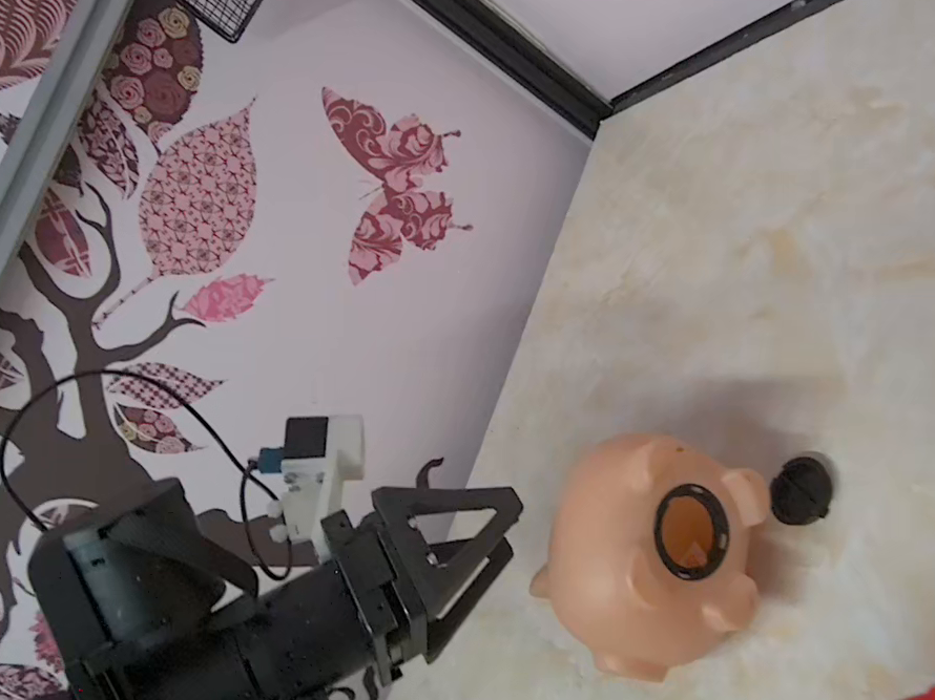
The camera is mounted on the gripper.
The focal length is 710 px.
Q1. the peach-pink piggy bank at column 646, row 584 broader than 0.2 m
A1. No.

